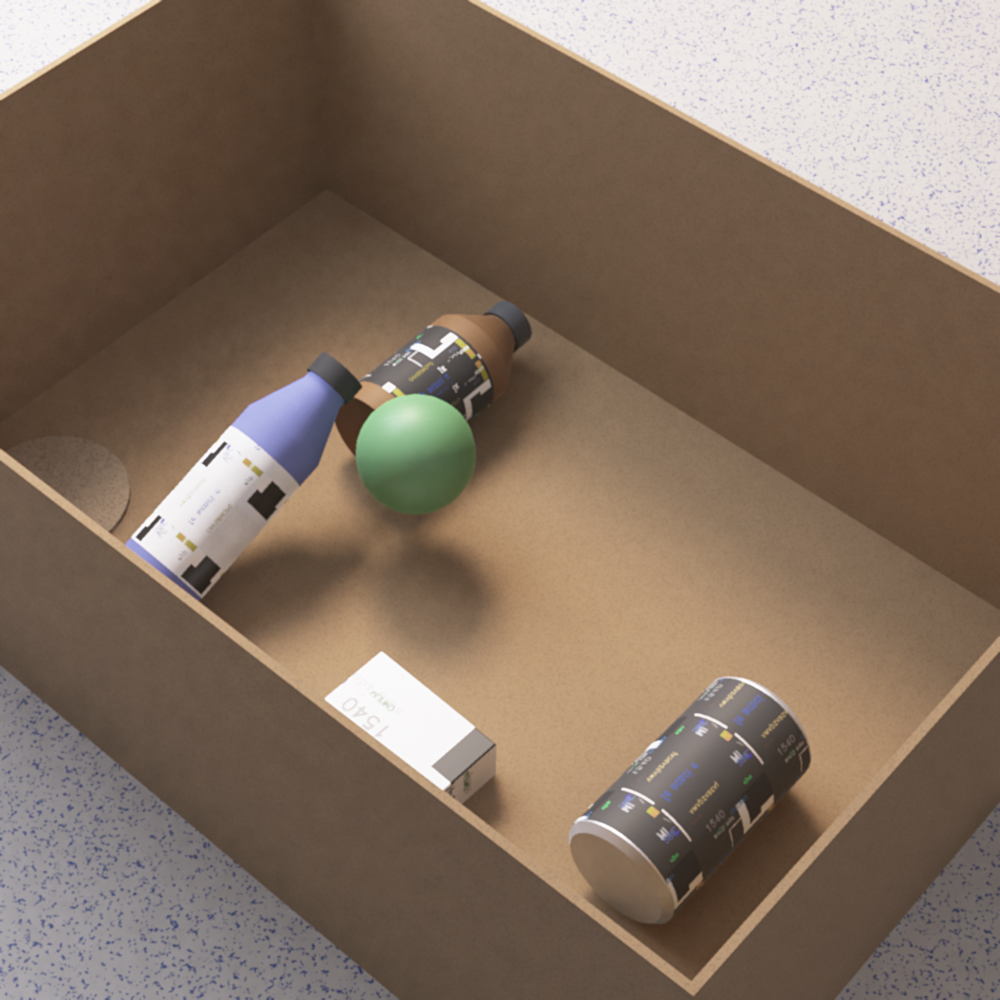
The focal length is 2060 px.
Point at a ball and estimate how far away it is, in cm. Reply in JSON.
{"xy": [415, 454], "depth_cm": 111.0}
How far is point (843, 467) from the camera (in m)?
1.18
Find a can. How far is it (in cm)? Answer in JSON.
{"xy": [690, 800], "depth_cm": 100.3}
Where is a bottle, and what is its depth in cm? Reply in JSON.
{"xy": [444, 367], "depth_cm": 119.6}
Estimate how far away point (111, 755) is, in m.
1.09
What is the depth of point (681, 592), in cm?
116.4
